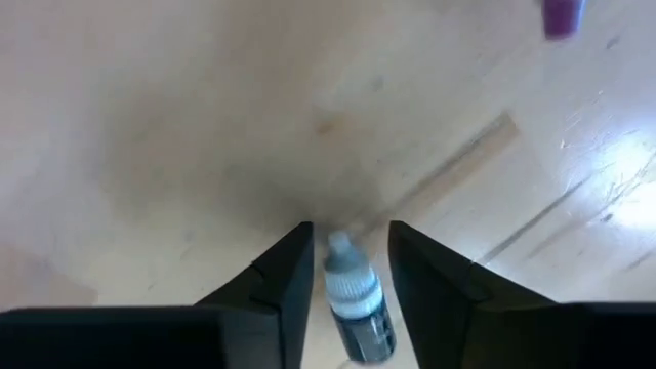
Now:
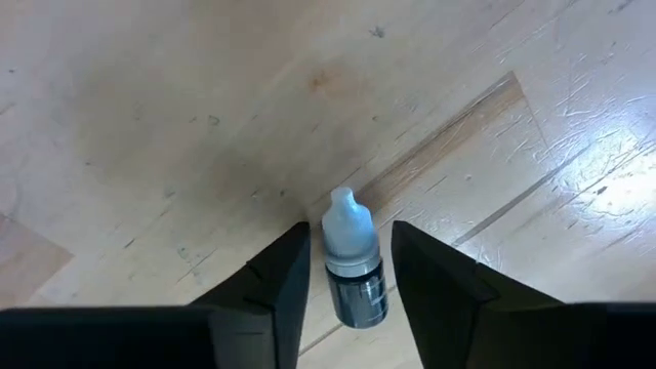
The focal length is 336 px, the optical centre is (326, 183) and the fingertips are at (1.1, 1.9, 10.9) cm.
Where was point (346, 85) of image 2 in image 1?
[350, 131]
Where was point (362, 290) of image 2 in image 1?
[368, 329]
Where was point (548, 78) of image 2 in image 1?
[542, 116]
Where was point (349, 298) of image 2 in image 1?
[356, 334]
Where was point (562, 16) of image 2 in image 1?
[549, 61]
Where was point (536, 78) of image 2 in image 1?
[530, 117]
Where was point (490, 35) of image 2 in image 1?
[484, 81]
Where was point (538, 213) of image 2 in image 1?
[545, 243]
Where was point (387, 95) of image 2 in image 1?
[389, 139]
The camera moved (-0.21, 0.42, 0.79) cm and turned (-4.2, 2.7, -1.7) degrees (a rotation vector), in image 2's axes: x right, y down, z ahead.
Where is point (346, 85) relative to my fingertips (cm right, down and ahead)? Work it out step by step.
Same point in image 1: (350, 131)
Lens distortion: small
Without the rotation = (350, 131) rotated by (4.2, -2.7, 1.7) degrees = (336, 106)
Shift in y = 106 - 85 = 21 px
Pixels from centre = 106 - 183 = -77 px
Depth = (focal length * move down - pixels from centre * move ahead) / shift = (336 * 0.42 - (-77) * 0.79) / 21 = (141.12 - (-60.83)) / 21 = 201.95 / 21 = 9.6 cm
Right of the camera = (x - centre x) * depth / focal length = (346 - 326) * 9.6 / 336 = 0.6 cm
Down from the camera = (y - centre y) * depth / focal length = (85 - 183) * 9.6 / 336 = -2.8 cm
Offset = (right, down, depth) - fingertips = (0.6, -2.8, 9.6) - (1.1, 1.9, 10.9) = (-0.5, -4.7, -1.3) cm
If I closed now, would that point be between the fingertips? no
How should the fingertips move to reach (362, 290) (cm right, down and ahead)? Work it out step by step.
Same point in image 1: (368, 329)
Lens distortion: small, but the parallax is too slight for a reliable depth
Estimated depth ~ 10.3 cm
Right of the camera = (x - centre x) * depth / focal length = (362 - 326) * 10.3 / 336 = 1.1 cm
Down from the camera = (y - centre y) * depth / focal length = (290 - 183) * 10.3 / 336 = 3.3 cm
Offset = (right, down, depth) - fingertips = (1.1, 3.3, 10.3) - (1.1, 1.9, 10.9) = (0.0, 1.4, -0.6) cm
If I closed now, would that point be between the fingertips? maybe
